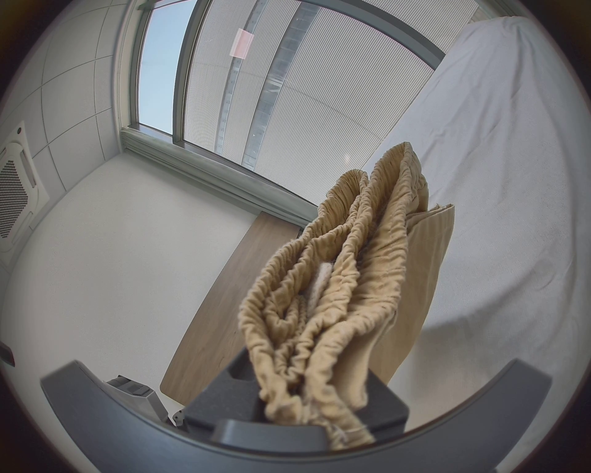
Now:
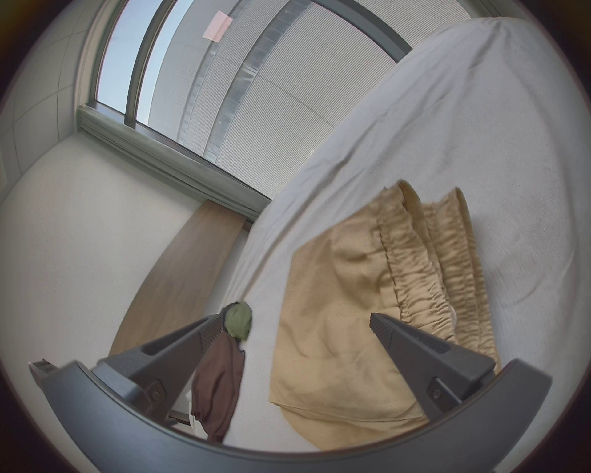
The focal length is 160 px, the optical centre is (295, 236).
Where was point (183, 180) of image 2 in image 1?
[238, 194]
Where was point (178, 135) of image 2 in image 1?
[228, 153]
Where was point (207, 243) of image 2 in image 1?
[266, 252]
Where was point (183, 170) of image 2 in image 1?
[238, 186]
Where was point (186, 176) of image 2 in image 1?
[241, 191]
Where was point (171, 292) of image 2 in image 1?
[237, 300]
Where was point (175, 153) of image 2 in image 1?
[229, 169]
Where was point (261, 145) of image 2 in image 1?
[312, 157]
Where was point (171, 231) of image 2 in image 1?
[231, 243]
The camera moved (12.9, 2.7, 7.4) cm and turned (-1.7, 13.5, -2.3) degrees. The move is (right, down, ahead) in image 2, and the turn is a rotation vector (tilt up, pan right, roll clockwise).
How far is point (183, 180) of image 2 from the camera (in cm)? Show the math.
Match in image 1: (238, 194)
Lens distortion: too large to triangulate
Estimated depth ≈ 108.9 cm
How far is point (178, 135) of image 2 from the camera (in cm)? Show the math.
Match in image 1: (228, 153)
Lens distortion: too large to triangulate
Estimated depth ≈ 100.7 cm
